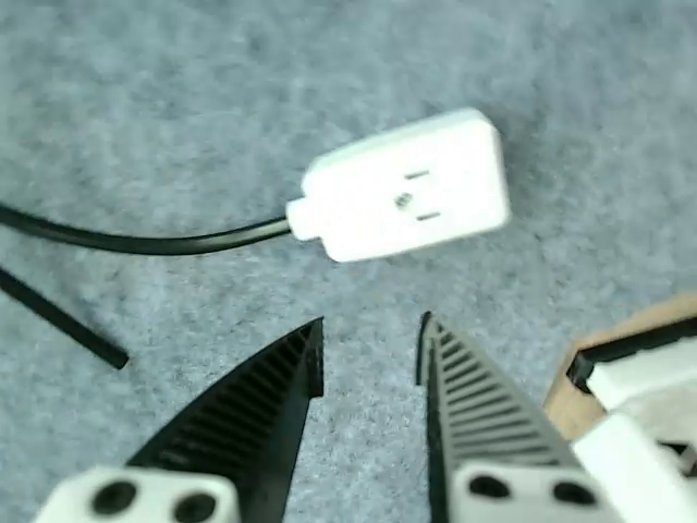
the white two-slot outlet socket seen at (403, 189) depth from viewpoint: 132 millimetres
depth of the surface at (65, 233): 143 millimetres
camera range to the surface at (310, 309): 162 millimetres
